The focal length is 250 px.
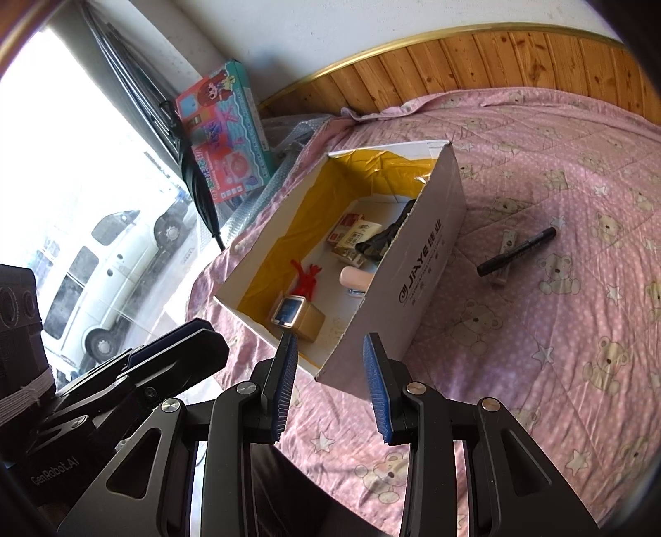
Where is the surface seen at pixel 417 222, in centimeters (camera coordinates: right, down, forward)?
(8.5, -4.9, 22.7)

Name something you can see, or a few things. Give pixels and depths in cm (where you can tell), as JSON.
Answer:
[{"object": "black marker", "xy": [517, 251], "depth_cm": 23.9}, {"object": "bed", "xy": [558, 331]}]

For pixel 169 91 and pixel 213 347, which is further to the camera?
pixel 169 91

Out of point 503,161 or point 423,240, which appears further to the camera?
point 503,161

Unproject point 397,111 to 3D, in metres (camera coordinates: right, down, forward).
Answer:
(0.202, -0.467, 0.607)

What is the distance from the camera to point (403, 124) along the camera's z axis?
0.567m

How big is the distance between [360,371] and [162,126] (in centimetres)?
111.3

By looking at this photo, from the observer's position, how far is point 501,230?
28.6 cm

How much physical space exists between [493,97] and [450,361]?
621mm

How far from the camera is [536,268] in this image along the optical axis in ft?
0.758

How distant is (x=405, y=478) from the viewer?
0.179 m

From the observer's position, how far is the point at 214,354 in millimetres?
97

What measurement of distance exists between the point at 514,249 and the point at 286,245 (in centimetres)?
32.9

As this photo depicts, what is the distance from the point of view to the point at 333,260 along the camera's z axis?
1.404ft

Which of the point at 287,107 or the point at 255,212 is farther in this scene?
the point at 287,107

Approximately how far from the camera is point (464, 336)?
0.242 meters

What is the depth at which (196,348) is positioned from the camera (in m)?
0.093

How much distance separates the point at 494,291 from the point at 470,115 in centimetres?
47.3
